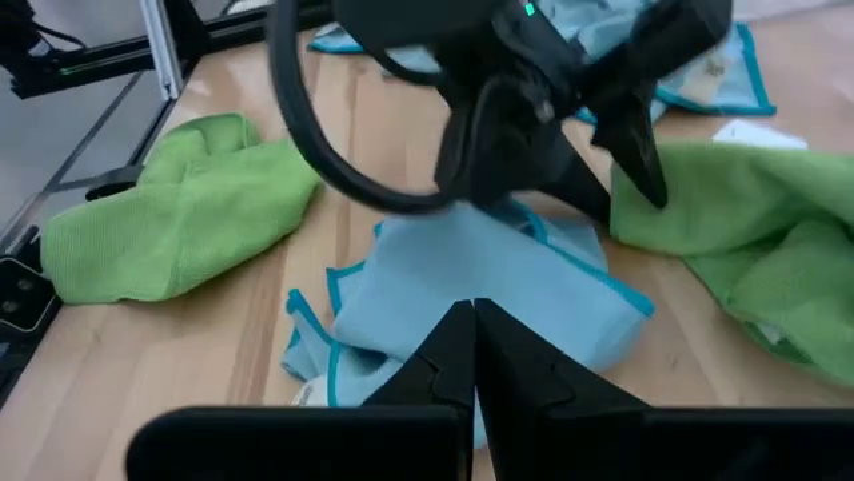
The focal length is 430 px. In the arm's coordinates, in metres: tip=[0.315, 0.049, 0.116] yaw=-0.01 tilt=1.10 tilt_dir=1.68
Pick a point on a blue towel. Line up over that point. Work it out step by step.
Blue towel: at (481, 286)
Where the gripper would land: (506, 459)
Gap right in the picture ~ -0.002 m
Gap up in the picture ~ 0.071 m
Picture right, in the arm's axes = (cos(yaw), sin(yaw)) = (cos(-0.01), sin(-0.01)) = (1.000, -0.010)
Picture up, in the arm's axes = (-sin(yaw), cos(yaw)) = (0.010, 1.000)
Move = gap right * picture right + gap up * picture up = -0.002 * (1.000, -0.010) + 0.071 * (0.010, 1.000) = (-0.001, 0.071) m
Target = tip + move = (0.315, 0.049) + (-0.001, 0.071) = (0.314, 0.120) m
Length of the move = sqrt((-0.001)**2 + 0.071**2) = 0.071 m
Lined up before the move (within 0.02 m)? 0.071 >= 0.02, so no
